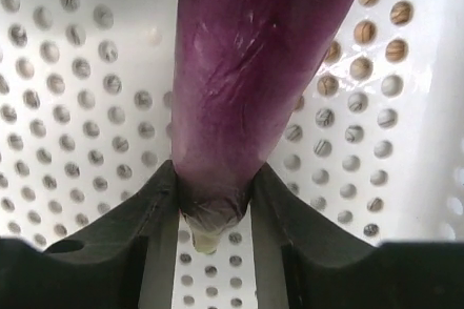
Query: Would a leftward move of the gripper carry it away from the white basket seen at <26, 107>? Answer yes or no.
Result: No
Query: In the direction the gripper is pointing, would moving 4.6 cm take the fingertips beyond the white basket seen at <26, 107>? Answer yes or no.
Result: Yes
